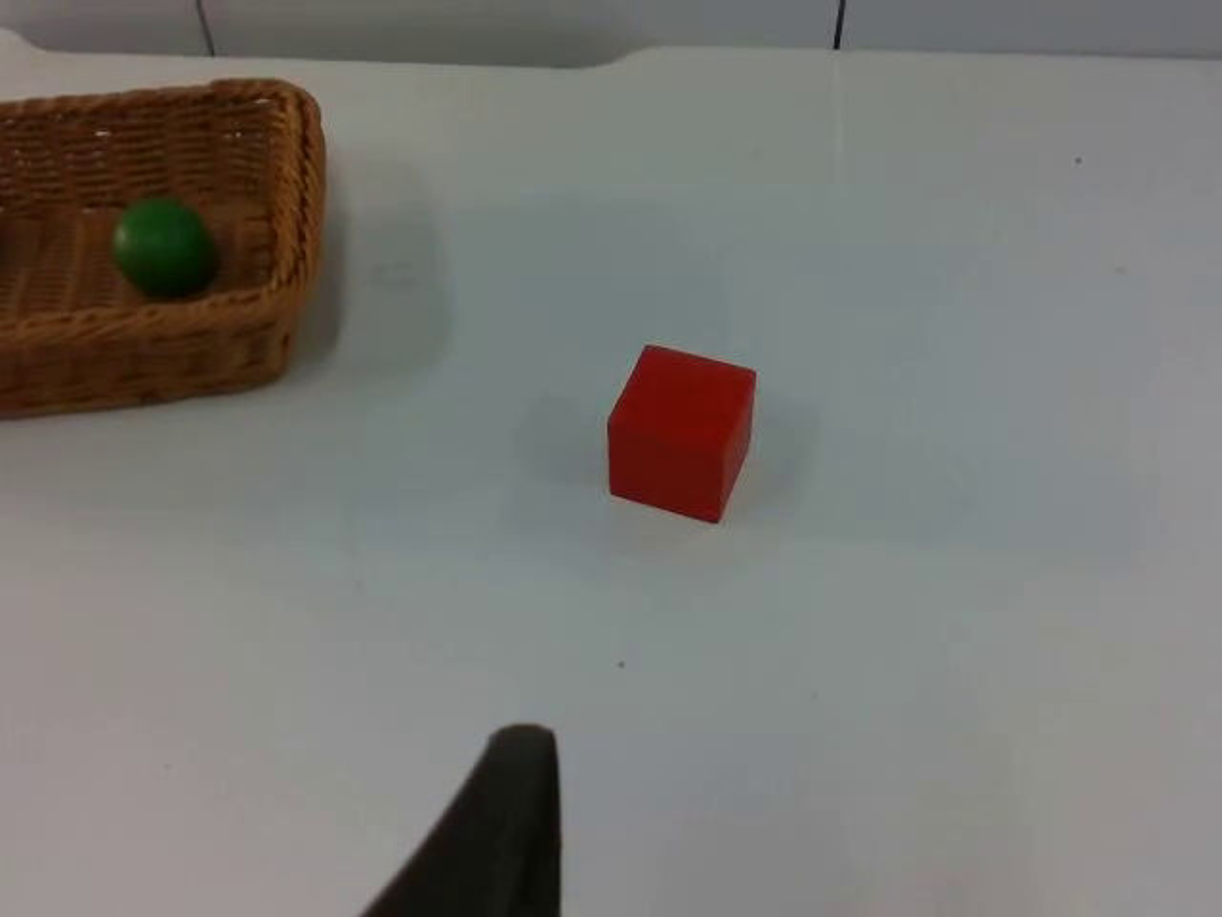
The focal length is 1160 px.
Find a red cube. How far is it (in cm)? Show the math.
Location: (680, 432)
Edge pixels: (658, 509), (698, 356)
Apparent size = √((698 − 658)² + (509 − 356)²) = 158 px
Actual size ≈ 6.7 cm
Distance from the camera = focal length × actual size ÷ apparent size = 1160 × 6.7 ÷ 158 = 49.2 cm
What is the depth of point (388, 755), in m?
0.424
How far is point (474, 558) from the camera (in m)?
0.480
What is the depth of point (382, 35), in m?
0.761
